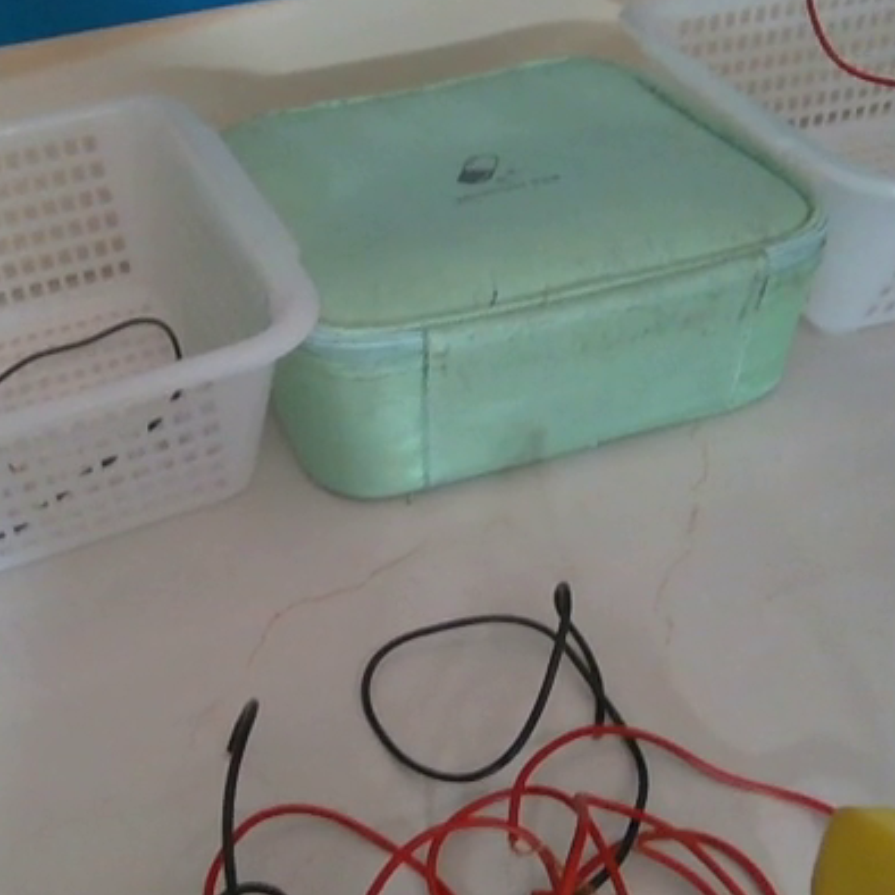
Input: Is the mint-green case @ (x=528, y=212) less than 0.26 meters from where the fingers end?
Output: No
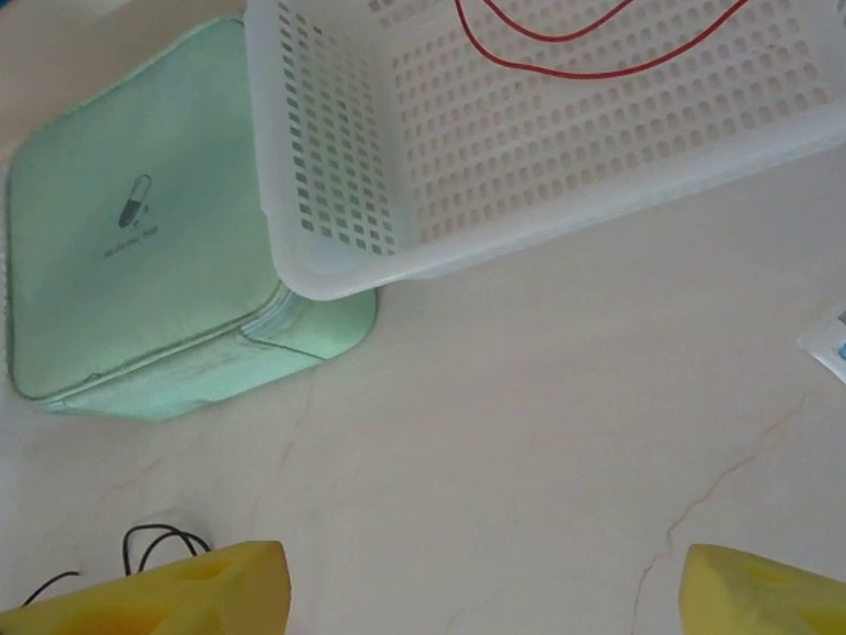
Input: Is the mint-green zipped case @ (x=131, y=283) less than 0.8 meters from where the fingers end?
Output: Yes
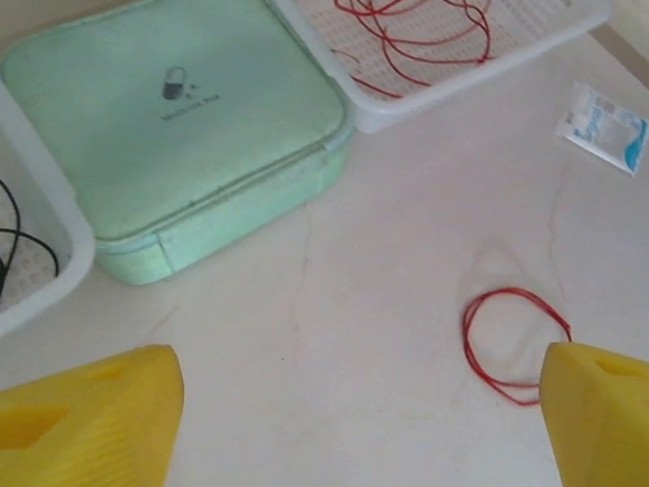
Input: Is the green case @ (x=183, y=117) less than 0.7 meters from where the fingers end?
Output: Yes
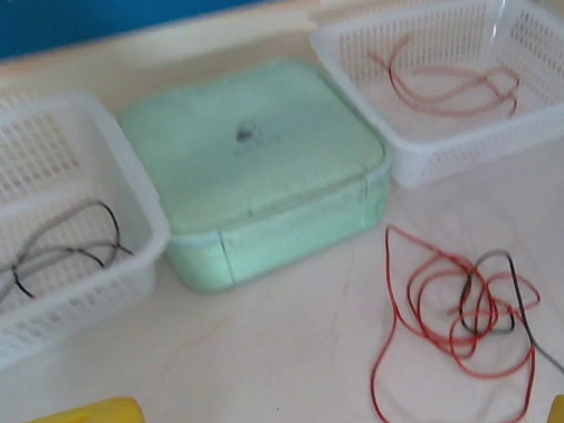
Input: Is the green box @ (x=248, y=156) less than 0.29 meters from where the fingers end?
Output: No
